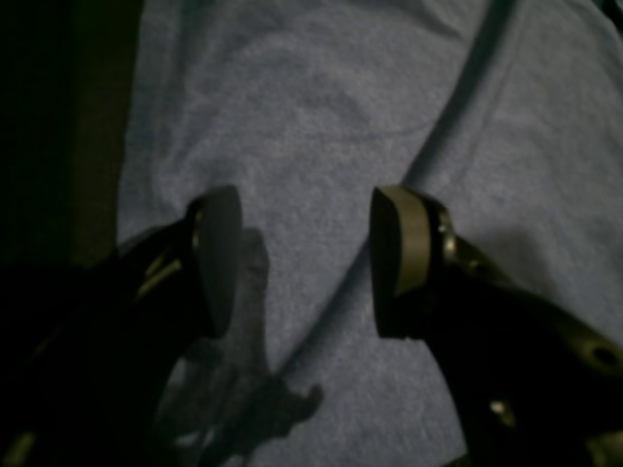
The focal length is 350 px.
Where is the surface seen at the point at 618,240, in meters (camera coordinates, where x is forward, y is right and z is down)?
(0.281, 0.250, 0.006)

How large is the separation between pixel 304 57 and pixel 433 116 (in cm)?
9.8

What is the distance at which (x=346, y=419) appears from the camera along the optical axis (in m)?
0.171

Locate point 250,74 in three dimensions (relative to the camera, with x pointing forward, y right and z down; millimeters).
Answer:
(207, -36, -93)

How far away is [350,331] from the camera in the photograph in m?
0.185

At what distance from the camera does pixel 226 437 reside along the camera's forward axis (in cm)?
15.3

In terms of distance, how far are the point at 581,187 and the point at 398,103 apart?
0.580 ft

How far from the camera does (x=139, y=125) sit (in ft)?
0.594

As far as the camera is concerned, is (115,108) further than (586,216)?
No

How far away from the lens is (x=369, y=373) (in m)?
0.182

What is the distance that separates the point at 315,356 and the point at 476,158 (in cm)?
17.9

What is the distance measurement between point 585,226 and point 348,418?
0.800 ft

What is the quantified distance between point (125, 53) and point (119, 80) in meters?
0.017

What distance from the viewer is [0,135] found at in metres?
0.166

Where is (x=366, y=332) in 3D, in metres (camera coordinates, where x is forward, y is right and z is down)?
(0.188, 0.029, 0.053)

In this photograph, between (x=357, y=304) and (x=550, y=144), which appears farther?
(x=550, y=144)

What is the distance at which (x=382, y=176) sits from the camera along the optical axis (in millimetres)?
220

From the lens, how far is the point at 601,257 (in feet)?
0.891

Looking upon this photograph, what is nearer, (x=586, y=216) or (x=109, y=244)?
(x=109, y=244)

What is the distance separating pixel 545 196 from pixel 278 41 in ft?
0.740

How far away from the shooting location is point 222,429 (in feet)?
0.505
